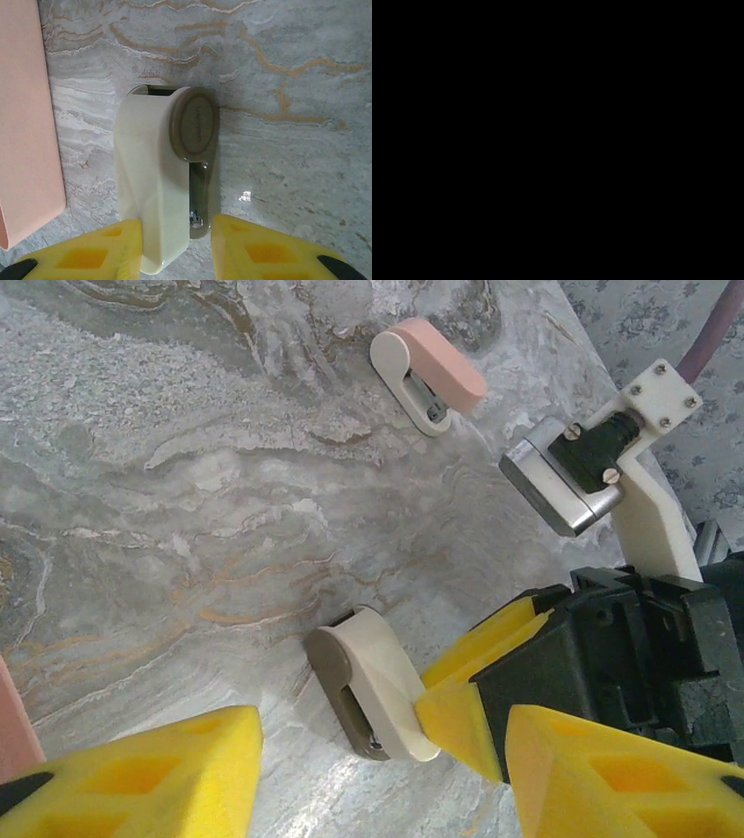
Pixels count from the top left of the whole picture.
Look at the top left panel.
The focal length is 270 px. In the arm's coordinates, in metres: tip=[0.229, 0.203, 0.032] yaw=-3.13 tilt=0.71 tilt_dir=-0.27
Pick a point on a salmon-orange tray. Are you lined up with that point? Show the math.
Salmon-orange tray: pixel (2, 100)
Going straight down, the gripper lands at: (177, 228)
Gap right in the picture ~ -0.119 m
Gap up in the picture ~ 0.036 m
Picture right, in the arm's axes = (cos(yaw), sin(yaw)) = (cos(-3.13), sin(-3.13)) = (-1.000, -0.012)
Picture up, in the arm's axes = (-sin(yaw), cos(yaw)) = (0.012, -1.000)
Move = gap right * picture right + gap up * picture up = -0.119 * (-1.000, -0.012) + 0.036 * (0.012, -1.000) = (0.119, -0.035) m
Target = tip + move = (0.229, 0.203) + (0.119, -0.035) = (0.348, 0.168) m
Distance to move = sqrt(0.119**2 + (-0.035)**2) = 0.124 m
Lined up (within 0.02 m)? 0.124 >= 0.02, so no
